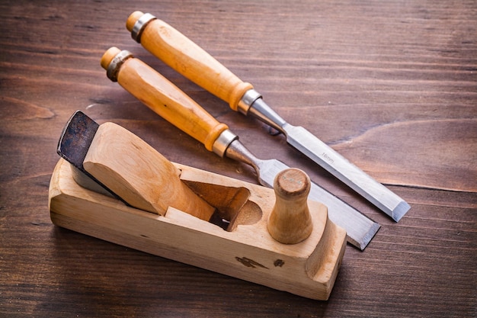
Input: The wide chisel blade at pixel (332, 162) length? Answer in meters. Return JSON.
Output: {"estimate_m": 0.140}
Input: What's the actual width across the chisel wooden handle at pixel (161, 96)? Answer in meters. Return JSON.
Output: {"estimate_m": 0.025}
Input: distance the chisel wooden handle at pixel (161, 96) and the wooden hand plane at pixel (193, 210)
Answer in meters. Return JSON.
Output: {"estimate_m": 0.105}
Input: Determine whether the wooden hand plane at pixel (193, 210) is narrower than 0.14 meters. Return JSON.
Output: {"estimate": true}
